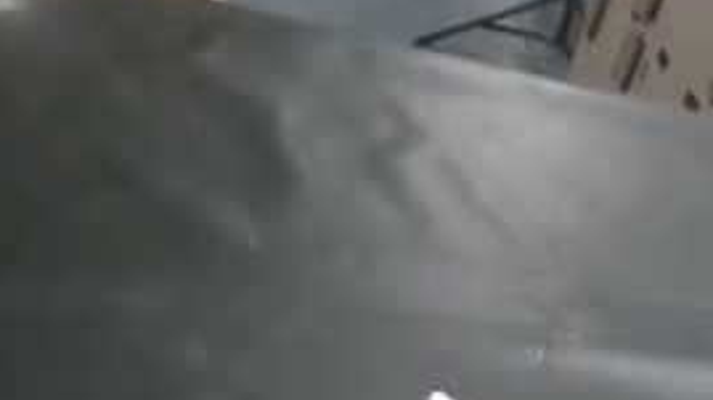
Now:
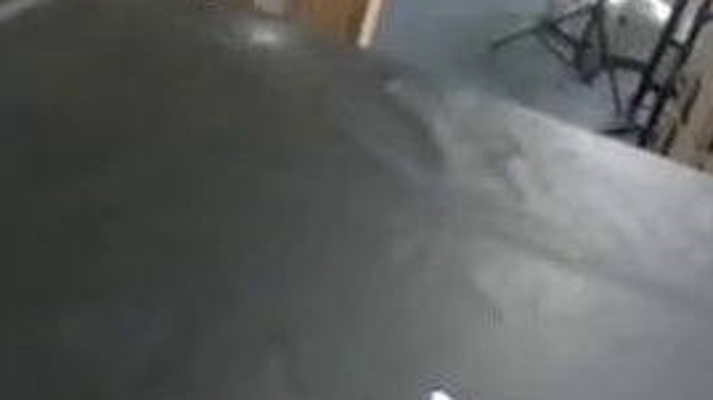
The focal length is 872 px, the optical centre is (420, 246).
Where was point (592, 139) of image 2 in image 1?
[526, 85]
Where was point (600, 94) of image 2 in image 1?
out of view
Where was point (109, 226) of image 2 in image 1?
out of view
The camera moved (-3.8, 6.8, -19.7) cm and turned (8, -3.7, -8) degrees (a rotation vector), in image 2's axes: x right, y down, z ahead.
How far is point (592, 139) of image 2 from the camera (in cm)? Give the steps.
Match in image 1: (526, 85)
Lens distortion: small
With the camera's turn undone = (526, 85) rotated by (-8, 3.7, 8) degrees = (595, 227)
Parallax in y = 227 - 139 = 88 px
Pixels from centre = 227 - 246 = -19 px
Depth = (focal length · move down - pixels from centre · move ahead) / parallax = (872 · 6.8 - (-19) · (-19.7)) / 88 = (5929.6 - 374.3) / 88 = 5555.3 / 88 = 63.1 cm
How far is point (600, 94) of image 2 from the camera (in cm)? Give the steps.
Match in image 1: out of view, so can't triangulate
Depth ≈ 338.6 cm
